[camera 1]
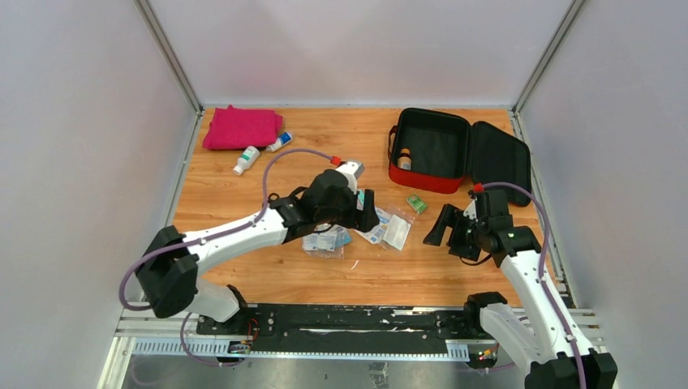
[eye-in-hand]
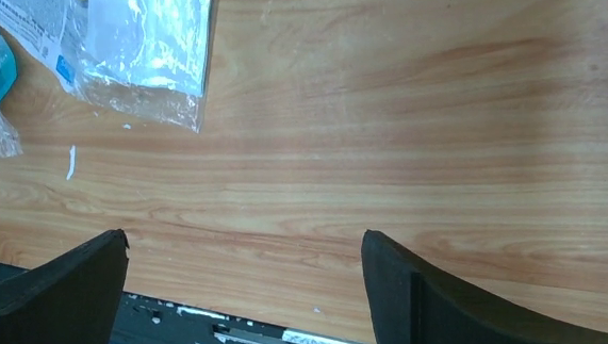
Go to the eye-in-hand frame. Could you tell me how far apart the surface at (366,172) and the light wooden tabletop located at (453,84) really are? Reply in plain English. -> approx 57 mm
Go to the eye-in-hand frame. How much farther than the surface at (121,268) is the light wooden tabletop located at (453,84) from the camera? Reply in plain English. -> That's about 59 mm.
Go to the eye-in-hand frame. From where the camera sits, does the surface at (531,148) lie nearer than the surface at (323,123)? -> Yes
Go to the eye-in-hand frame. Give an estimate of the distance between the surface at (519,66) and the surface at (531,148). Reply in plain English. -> 34 mm
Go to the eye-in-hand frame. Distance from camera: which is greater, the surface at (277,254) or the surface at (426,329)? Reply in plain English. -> The surface at (277,254) sits farther back.
